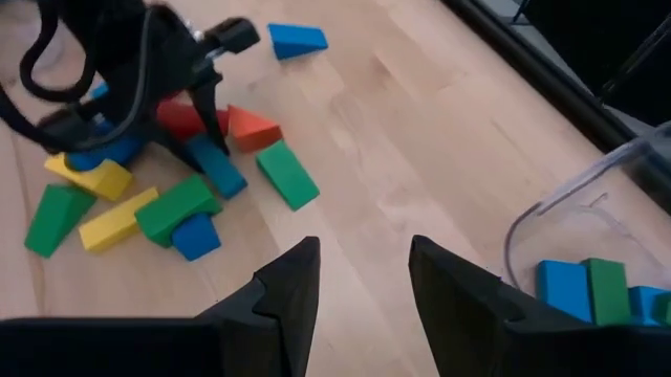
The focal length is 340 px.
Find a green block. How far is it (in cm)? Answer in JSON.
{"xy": [278, 162], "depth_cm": 30.2}
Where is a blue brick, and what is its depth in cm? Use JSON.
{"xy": [562, 287], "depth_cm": 24.6}
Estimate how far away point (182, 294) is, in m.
0.28
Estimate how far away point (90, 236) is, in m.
0.29
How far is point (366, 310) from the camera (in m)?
0.27
